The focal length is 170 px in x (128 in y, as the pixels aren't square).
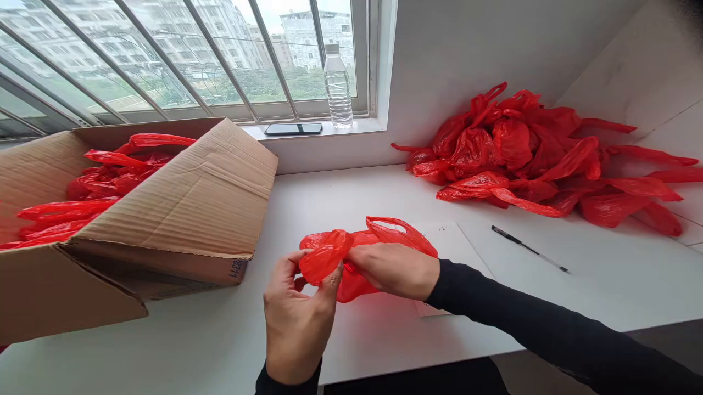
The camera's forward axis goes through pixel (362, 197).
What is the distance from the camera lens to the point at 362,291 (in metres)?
0.222

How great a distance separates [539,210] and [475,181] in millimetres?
147

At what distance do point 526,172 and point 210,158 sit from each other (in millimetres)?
672

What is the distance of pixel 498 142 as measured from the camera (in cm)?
40.4

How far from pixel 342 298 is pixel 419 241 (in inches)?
5.45

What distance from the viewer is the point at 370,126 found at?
540 millimetres

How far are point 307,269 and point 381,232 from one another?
14.4 cm

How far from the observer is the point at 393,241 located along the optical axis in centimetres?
27.2

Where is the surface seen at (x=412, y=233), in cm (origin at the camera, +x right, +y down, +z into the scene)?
(7.8, 7.5, 26.9)

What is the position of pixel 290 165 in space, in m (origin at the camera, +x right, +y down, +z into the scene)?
(-0.271, -0.157, 0.650)

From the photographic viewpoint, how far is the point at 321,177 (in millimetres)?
662

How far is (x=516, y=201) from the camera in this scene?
315 mm

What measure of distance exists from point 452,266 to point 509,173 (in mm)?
430

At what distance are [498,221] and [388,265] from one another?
15.16 inches

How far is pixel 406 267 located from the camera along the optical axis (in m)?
0.187

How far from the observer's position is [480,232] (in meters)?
0.402

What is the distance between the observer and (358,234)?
1.010 ft

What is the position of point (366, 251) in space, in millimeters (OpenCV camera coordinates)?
(4, 88, 211)
